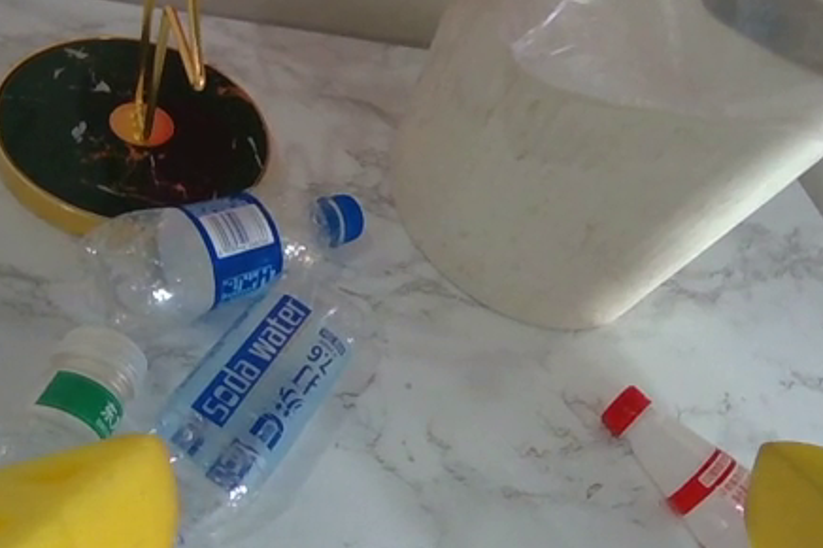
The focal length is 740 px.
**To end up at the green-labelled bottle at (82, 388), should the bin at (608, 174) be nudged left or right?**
Left.

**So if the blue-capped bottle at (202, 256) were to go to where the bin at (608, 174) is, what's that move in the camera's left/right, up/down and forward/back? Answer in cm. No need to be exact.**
Right: 20 cm / up: 4 cm / forward: 2 cm.

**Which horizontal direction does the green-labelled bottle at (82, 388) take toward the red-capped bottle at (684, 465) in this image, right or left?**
Right.

